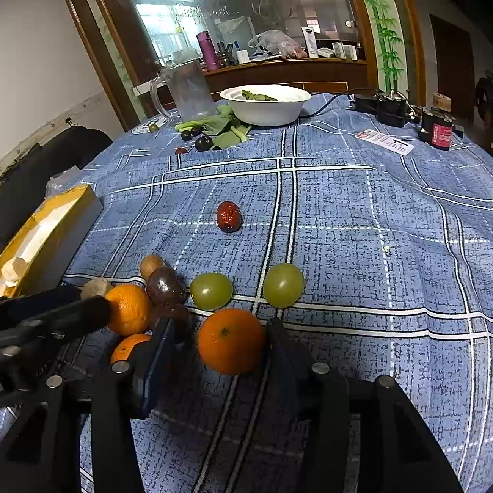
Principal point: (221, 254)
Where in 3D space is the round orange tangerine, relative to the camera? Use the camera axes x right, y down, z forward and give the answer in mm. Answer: (6, 37, 105)
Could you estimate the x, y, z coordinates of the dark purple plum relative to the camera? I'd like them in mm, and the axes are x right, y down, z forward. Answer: (-34, 17, 149)
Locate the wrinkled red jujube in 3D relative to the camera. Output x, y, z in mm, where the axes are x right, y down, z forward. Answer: (9, -36, 185)
